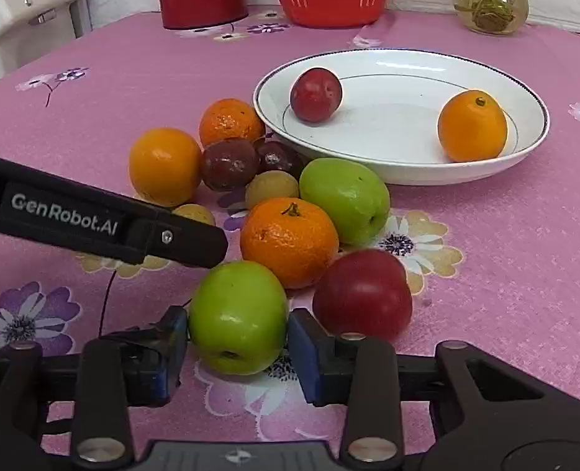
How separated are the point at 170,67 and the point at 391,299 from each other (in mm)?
402

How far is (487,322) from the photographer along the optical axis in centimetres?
18.4

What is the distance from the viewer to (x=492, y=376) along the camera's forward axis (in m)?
0.082

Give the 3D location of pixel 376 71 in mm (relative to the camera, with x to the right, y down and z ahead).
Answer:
(75, -136, 368)

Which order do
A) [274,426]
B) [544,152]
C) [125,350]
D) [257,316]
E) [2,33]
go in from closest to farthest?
[125,350] < [257,316] < [274,426] < [544,152] < [2,33]

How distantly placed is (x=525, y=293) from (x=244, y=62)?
37.3 centimetres

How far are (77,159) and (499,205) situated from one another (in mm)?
288

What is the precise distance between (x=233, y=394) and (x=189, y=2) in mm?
599

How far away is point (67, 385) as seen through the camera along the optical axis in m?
0.084

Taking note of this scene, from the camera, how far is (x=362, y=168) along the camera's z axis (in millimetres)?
217

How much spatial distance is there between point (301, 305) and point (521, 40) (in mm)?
513

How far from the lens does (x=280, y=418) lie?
0.157m

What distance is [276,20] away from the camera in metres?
0.610

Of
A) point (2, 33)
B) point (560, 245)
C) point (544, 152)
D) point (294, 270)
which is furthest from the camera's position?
point (2, 33)

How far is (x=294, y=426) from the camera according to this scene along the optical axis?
15.4 cm

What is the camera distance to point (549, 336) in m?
0.174

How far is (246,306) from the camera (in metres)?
0.129

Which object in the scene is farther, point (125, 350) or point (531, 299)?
point (531, 299)

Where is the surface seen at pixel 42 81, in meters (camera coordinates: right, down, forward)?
(-0.301, -0.187, 0.486)

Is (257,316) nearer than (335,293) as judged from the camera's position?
Yes

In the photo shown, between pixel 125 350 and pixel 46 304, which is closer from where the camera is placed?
pixel 125 350

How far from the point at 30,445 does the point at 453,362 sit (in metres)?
0.076

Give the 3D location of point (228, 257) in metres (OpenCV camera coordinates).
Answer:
(-0.030, 0.011, 0.224)
